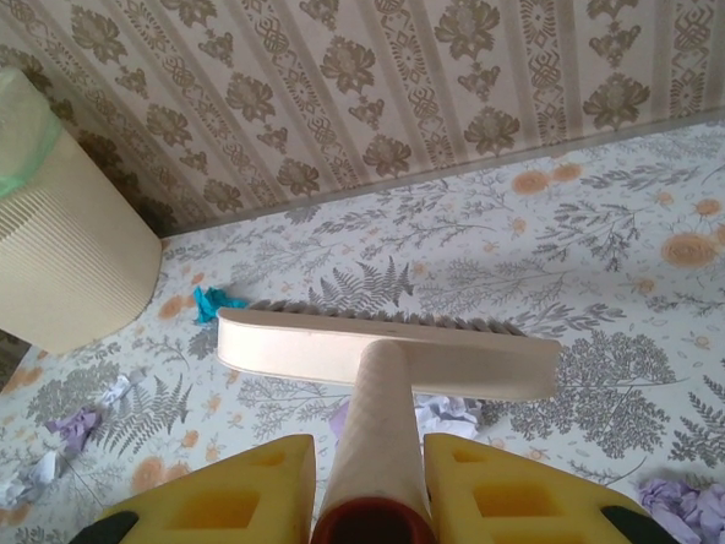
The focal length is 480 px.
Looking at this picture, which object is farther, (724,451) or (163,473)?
(163,473)

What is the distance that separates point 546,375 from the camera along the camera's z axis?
0.20m

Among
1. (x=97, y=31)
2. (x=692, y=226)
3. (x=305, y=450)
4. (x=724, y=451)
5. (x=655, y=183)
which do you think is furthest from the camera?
(x=97, y=31)

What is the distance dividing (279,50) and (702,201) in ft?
1.56

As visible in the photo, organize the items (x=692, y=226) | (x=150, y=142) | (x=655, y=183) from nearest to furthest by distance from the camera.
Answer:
1. (x=692, y=226)
2. (x=655, y=183)
3. (x=150, y=142)

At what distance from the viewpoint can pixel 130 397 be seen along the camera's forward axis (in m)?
0.59

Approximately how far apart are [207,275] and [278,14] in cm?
35.4

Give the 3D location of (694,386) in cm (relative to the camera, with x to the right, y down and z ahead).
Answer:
(24.9, 8.6, 35.5)

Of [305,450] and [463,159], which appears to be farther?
[463,159]

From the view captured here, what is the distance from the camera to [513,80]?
21.58 inches

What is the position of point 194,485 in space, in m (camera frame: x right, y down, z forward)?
(-0.025, 0.031, 0.070)

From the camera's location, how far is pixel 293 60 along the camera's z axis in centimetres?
57.0

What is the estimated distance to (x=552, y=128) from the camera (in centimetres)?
58.7

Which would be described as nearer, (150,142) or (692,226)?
(692,226)

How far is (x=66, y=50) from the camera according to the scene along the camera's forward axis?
605mm

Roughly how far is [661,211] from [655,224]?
0.02 meters

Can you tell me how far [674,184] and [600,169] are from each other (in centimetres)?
7.4

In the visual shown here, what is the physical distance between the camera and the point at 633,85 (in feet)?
1.74

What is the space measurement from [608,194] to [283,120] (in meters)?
0.41

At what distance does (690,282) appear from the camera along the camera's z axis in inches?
15.98

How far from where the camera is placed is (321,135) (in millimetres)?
647

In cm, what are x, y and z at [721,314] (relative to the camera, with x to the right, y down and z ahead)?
(28.8, 3.4, 37.9)

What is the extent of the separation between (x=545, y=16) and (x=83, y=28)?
53.9 cm
